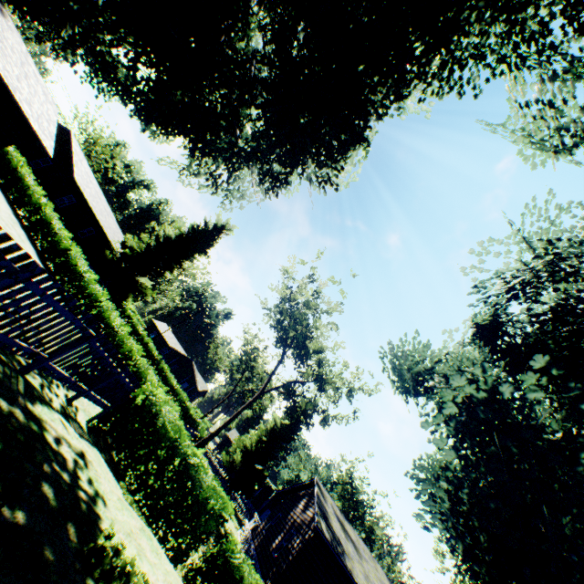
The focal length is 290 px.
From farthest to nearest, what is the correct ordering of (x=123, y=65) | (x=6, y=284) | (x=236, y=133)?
(x=236, y=133) > (x=123, y=65) > (x=6, y=284)

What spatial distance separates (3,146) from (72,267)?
8.08m

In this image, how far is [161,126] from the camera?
63.6 ft

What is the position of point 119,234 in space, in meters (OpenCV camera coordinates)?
(-24.65, -8.30, 41.84)

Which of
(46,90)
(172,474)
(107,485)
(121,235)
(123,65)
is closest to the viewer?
(107,485)

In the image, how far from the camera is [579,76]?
8492 mm

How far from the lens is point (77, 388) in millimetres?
7168

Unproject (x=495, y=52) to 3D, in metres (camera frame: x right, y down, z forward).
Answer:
(7.54, -8.85, 10.79)

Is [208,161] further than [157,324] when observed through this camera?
No

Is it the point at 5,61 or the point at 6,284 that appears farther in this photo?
the point at 5,61

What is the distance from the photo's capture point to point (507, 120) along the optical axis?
11.6 m

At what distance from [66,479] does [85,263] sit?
20.0m

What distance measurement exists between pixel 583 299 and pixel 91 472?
51.1ft

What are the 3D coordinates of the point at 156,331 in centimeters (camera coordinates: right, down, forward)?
(-3350, 981, 7219)

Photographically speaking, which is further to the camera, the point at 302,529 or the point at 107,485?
the point at 302,529

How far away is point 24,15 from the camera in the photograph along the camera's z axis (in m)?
31.9

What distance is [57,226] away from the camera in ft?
64.4

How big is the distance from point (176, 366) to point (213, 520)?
75231 mm

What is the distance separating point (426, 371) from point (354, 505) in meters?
52.5

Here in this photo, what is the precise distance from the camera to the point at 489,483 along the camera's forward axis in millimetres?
9219

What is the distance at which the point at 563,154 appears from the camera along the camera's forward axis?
10.4 m

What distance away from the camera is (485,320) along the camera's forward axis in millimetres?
14125

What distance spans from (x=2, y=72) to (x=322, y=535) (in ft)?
93.7
